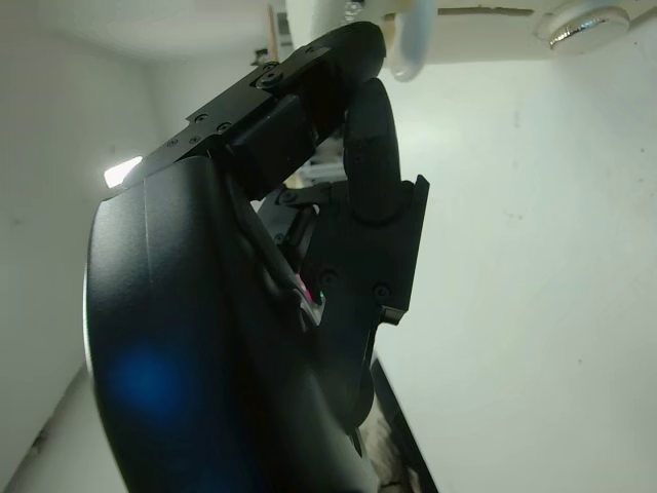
Question: How far back from the lens is point (472, 358)? Roughly is fine. Use a full sentence.
Answer: In this image, the depth of point (472, 358) is roughly 14 inches.

Question: How far back from the lens is point (32, 202)? Roughly is fine. Use a full sentence.
Answer: In this image, the depth of point (32, 202) is roughly 92 inches.

Question: How far back from the lens is point (59, 129)? Roughly is fine. Use a full sentence.
Answer: In this image, the depth of point (59, 129) is roughly 98 inches.

Question: How far back from the lens is point (530, 316)? Roughly is fine. Use a full sentence.
Answer: In this image, the depth of point (530, 316) is roughly 10 inches.

Question: How far back from the lens is point (452, 250)? Roughly is fine. Use a full sentence.
Answer: In this image, the depth of point (452, 250) is roughly 14 inches.

Question: How far back from the lens is point (565, 165)? Roughly is fine. Use a full sentence.
Answer: In this image, the depth of point (565, 165) is roughly 7 inches.

Question: the depth at point (508, 191)? Roughly is fine. Use a full sentence.
Answer: Point (508, 191) has a depth from the camera of 10 inches.

